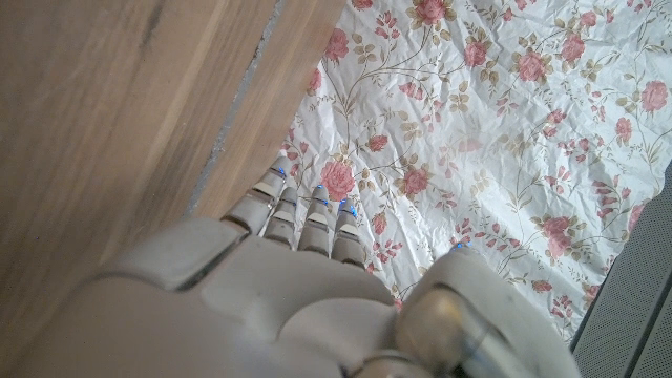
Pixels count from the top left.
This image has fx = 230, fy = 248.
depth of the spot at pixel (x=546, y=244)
55.3 cm
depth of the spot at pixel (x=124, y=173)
14.8 cm
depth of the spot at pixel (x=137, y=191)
16.5 cm
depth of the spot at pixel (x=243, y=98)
25.5 cm
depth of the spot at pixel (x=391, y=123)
50.7 cm
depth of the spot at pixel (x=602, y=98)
51.5 cm
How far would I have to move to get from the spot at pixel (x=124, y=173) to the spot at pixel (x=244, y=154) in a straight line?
18.3 cm
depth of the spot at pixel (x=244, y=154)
32.7 cm
